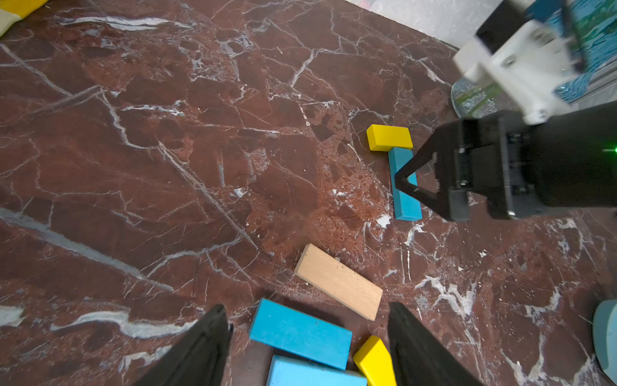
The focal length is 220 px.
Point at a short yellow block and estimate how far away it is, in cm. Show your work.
Pixel: (386, 137)
Opposite edges: (367, 137), (411, 139)
Span in the image = sqrt((411 - 367)^2 + (139 - 137)^2) = 44 px
Actual span: about 6.3 cm
Distance = focal length * actual span / span in the image = 220 * 6.3 / 44 = 31.5 cm
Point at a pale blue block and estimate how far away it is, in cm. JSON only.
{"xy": [290, 372], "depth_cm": 17.8}
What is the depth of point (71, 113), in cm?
20.2
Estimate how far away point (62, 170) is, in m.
0.186
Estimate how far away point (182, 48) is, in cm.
25.8
